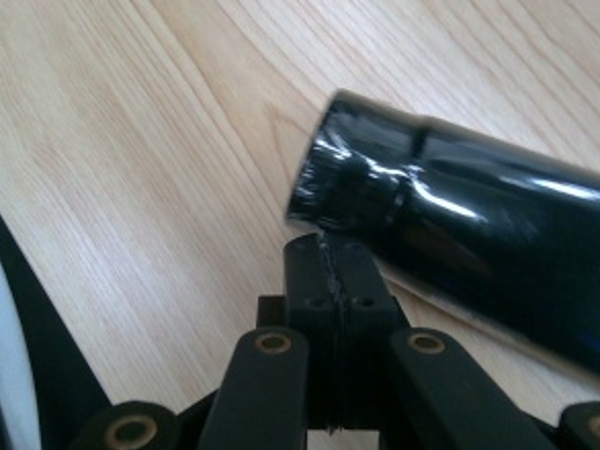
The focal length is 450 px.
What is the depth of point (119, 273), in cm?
15.1
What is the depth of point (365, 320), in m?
0.08
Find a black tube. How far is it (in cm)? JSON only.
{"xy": [572, 256], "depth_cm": 10.0}
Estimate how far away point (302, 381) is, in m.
0.06
